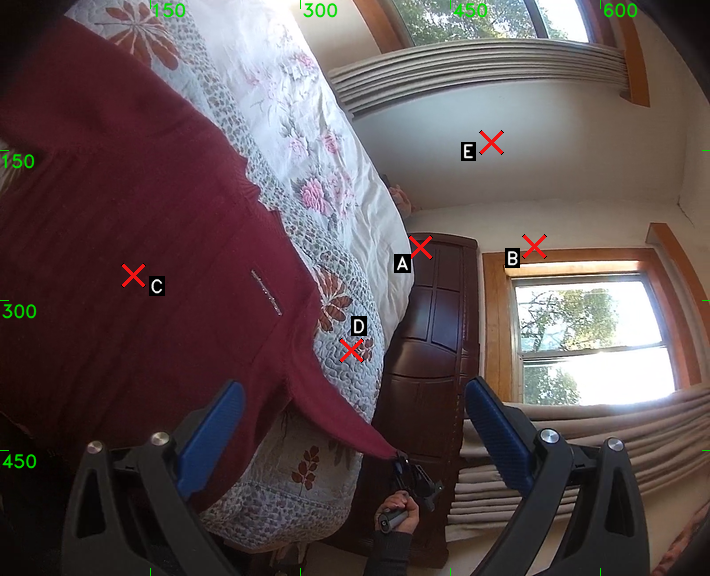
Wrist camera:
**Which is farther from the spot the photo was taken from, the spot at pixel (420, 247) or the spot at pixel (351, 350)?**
spot at pixel (420, 247)

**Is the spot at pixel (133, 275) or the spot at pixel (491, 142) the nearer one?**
spot at pixel (133, 275)

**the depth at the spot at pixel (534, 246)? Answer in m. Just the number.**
1.48

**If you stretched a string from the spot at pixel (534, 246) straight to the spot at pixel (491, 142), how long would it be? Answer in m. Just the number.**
0.78

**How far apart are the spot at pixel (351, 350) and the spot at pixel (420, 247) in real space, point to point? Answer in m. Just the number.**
1.19

